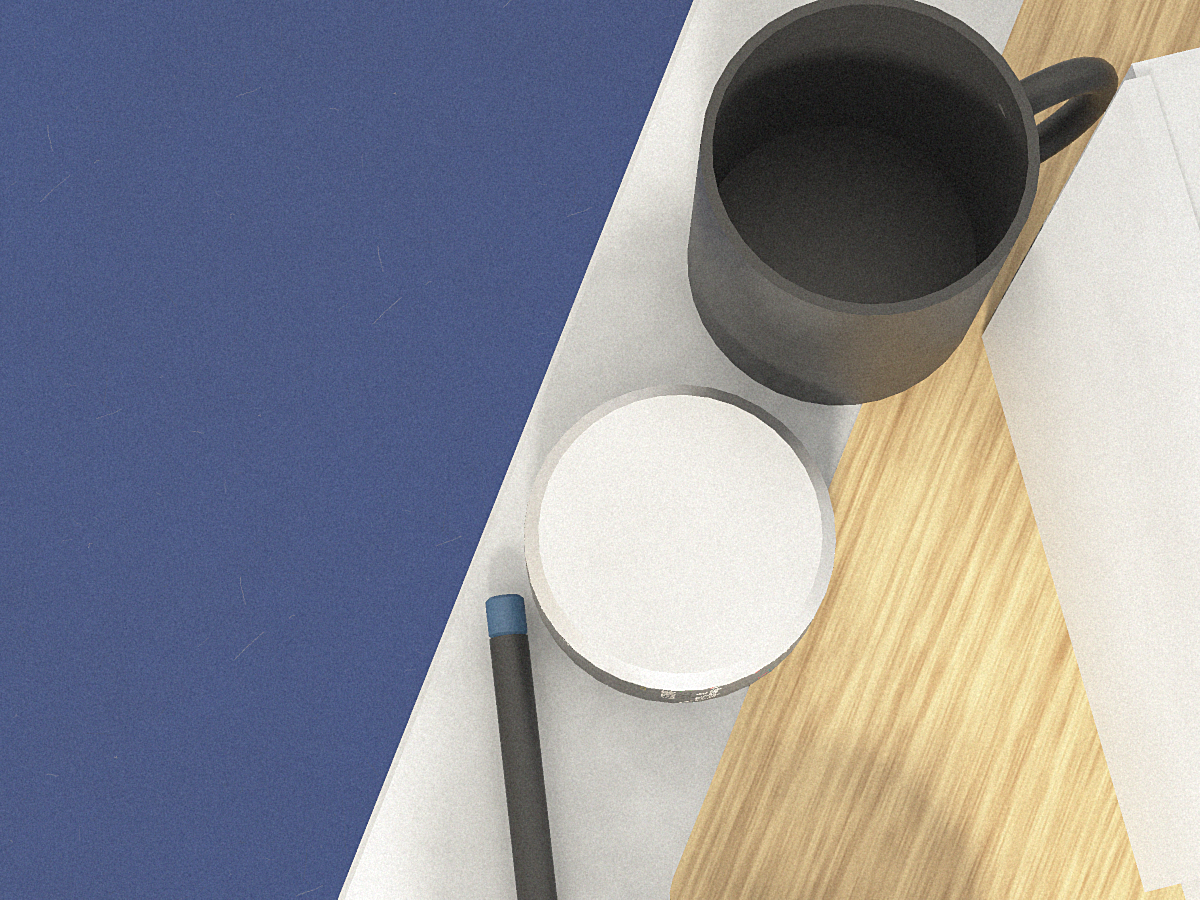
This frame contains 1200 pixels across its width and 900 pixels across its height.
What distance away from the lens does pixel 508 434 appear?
66.23 inches

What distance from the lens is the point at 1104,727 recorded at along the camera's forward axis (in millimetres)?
704

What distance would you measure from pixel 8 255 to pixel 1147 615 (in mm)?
1216

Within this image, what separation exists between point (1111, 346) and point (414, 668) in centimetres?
108.6

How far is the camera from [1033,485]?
28.30 inches

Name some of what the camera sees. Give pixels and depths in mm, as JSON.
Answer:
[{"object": "mug", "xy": [868, 191], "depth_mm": 744}]

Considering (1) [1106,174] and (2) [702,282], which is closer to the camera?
(1) [1106,174]

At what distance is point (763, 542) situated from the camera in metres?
0.690

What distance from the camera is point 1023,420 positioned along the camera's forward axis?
71.2 cm

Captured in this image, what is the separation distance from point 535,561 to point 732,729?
7.6cm

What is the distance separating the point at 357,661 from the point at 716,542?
38.72 inches

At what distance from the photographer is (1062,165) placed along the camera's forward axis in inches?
29.55

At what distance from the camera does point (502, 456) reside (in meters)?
1.679

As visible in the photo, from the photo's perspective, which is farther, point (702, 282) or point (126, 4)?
point (126, 4)

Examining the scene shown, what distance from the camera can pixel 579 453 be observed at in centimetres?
69.5

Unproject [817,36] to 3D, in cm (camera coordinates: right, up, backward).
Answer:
(5.8, 11.0, -67.8)

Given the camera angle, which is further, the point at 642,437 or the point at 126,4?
the point at 126,4

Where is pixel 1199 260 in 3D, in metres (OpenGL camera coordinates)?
(0.125, 0.040, -0.531)
